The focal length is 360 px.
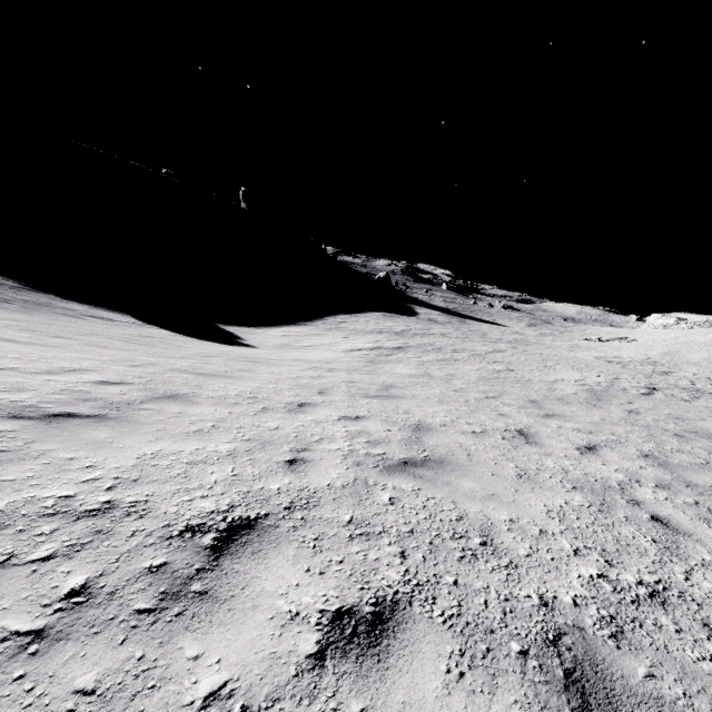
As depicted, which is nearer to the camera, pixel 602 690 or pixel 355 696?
pixel 355 696

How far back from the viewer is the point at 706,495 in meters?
4.88

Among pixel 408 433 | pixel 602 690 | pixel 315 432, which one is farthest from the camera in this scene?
pixel 408 433

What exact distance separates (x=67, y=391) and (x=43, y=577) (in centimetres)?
409

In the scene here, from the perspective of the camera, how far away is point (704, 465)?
621 centimetres

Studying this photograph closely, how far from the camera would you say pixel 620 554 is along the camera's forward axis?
3.13 meters

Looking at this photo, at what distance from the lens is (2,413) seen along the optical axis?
391cm

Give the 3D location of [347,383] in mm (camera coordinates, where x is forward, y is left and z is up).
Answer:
(9875, 231, -756)

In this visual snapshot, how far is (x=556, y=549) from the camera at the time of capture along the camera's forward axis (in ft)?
9.98

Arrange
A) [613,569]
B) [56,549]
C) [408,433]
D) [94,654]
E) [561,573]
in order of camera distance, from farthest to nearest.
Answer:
1. [408,433]
2. [613,569]
3. [561,573]
4. [56,549]
5. [94,654]

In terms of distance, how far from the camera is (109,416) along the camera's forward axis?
4.45 metres

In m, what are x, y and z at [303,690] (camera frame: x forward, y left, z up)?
(1.57, 0.23, -1.48)

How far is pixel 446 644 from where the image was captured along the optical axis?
193 centimetres

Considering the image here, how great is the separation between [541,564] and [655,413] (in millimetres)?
10757

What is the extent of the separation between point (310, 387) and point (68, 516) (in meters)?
6.12

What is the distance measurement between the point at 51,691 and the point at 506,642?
216 cm

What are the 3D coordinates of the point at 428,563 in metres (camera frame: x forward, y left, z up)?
(2.56, -0.52, -1.49)

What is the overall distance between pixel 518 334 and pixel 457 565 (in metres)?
50.5

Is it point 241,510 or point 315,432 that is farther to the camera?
point 315,432

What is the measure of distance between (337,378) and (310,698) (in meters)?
9.11

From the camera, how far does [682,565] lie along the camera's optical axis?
314cm

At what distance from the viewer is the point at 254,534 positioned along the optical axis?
8.30ft

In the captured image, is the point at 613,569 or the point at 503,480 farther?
the point at 503,480
